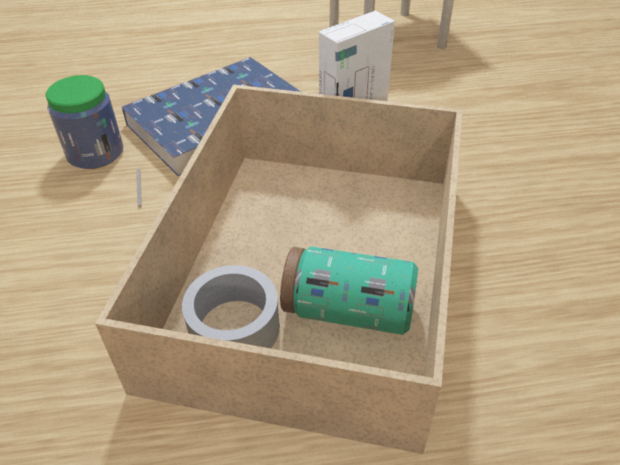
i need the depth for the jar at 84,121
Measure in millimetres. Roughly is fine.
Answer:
About 811 millimeters
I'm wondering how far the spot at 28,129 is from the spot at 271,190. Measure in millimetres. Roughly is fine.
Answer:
About 417 millimeters
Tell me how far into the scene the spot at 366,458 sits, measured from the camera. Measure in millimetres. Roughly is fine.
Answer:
About 563 millimeters
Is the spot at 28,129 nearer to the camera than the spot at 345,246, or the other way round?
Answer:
The spot at 345,246
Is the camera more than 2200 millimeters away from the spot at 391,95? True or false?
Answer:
False
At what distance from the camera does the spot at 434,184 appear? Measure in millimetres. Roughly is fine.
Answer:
About 833 millimeters
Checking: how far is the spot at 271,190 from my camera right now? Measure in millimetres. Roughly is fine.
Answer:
About 830 millimeters
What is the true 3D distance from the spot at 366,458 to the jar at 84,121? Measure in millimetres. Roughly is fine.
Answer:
About 564 millimeters
